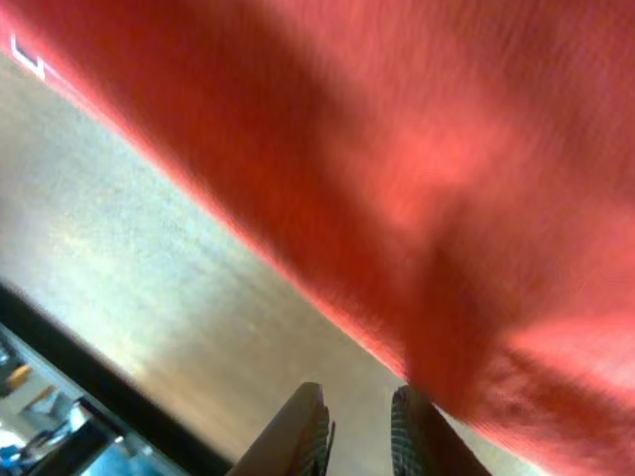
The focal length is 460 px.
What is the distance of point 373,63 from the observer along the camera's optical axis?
0.244ft

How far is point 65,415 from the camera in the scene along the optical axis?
13.99 inches

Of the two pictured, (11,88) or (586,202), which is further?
(11,88)

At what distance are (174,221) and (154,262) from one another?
34 millimetres

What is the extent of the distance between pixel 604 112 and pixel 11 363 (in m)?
0.43

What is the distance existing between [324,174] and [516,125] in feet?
0.13

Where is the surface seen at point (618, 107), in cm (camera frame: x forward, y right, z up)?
(5.8, 4.1, 1.8)

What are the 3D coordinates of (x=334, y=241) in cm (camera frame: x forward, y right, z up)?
(10.1, 0.4, -0.1)

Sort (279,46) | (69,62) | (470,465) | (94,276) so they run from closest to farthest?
(470,465), (279,46), (69,62), (94,276)

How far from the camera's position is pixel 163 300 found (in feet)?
0.64

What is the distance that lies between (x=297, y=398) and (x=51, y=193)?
16.0 centimetres

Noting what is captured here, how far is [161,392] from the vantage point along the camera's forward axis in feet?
0.94

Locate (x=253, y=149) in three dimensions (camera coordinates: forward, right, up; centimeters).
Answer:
(9.8, -1.3, 1.9)

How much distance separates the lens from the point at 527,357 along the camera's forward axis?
0.09 m

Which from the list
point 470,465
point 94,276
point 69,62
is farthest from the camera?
point 94,276

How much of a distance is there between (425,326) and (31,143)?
161 millimetres

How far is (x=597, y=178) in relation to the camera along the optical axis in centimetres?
6.6

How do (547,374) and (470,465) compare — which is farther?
(547,374)

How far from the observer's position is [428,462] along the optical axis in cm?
6.0

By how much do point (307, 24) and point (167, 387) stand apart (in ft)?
0.81

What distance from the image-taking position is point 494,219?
7.9 centimetres

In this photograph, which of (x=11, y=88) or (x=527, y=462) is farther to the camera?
(x=11, y=88)

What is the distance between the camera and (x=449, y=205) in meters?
0.08
